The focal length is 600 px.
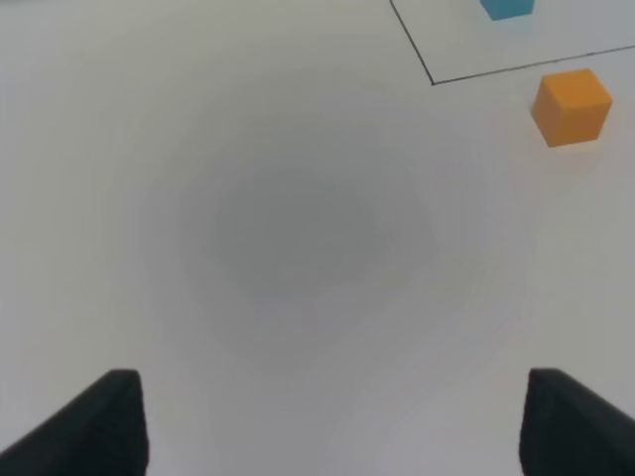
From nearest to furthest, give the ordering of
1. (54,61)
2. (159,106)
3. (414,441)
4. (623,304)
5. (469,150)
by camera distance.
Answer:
(414,441), (623,304), (469,150), (159,106), (54,61)

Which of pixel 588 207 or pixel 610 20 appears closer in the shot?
pixel 588 207

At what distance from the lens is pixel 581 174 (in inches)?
17.54

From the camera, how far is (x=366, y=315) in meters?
0.386

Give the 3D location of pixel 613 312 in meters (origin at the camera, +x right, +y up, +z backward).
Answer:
(0.184, -0.048, -0.377)

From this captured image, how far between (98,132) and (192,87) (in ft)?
0.290

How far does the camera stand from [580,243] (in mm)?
409

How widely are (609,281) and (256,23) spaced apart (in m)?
0.386

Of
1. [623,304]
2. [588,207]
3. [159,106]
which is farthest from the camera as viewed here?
[159,106]

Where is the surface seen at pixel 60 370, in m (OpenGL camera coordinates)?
(-0.159, -0.084, -0.377)

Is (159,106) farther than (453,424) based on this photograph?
Yes

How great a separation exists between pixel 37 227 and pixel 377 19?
351 millimetres

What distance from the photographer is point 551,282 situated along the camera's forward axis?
39.3 cm

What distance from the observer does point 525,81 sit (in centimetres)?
50.8

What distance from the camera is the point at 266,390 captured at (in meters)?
0.361

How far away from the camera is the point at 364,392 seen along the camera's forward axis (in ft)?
1.170

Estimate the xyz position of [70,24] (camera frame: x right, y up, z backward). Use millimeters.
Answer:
(-240, 206, -596)

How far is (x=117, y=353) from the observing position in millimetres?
382

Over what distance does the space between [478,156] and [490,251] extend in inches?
3.48

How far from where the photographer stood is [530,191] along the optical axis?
17.24 inches

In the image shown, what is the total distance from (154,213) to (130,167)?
55mm

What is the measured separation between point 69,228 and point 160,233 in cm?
6.8

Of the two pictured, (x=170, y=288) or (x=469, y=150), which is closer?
(x=170, y=288)
